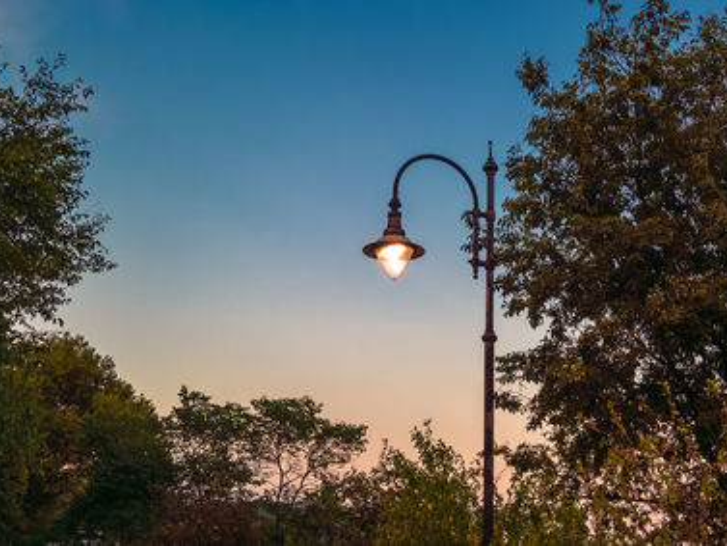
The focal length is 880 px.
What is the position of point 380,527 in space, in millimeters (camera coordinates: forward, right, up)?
(14068, 281, -4067)

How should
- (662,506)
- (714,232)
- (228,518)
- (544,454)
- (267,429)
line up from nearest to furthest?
1. (662,506)
2. (714,232)
3. (544,454)
4. (228,518)
5. (267,429)

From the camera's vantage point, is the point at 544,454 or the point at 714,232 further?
the point at 544,454

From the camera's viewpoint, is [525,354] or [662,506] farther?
[525,354]

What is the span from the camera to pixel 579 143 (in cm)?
2226

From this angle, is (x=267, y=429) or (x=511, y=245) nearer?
(x=511, y=245)

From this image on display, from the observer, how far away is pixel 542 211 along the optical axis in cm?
2289

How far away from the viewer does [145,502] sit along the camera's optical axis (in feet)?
144

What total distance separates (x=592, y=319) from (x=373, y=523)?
935 inches

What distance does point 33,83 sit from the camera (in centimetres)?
2230

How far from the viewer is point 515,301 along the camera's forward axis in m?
22.5

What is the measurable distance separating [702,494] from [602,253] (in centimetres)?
916

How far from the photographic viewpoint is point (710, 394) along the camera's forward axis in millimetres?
19543

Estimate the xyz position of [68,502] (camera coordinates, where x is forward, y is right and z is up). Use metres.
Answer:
(48.77, -16.18, -12.60)

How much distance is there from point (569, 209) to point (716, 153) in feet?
12.5

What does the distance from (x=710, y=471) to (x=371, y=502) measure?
30961 millimetres

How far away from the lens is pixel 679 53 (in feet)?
72.7

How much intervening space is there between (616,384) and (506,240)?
4.72m

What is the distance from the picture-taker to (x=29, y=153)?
1873 centimetres

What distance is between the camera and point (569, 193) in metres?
22.7

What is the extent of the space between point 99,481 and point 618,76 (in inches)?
1287

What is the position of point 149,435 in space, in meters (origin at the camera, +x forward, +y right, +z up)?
(46.90, -11.31, -8.57)

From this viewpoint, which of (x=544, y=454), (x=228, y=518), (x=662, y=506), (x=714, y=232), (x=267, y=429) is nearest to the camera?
(x=662, y=506)
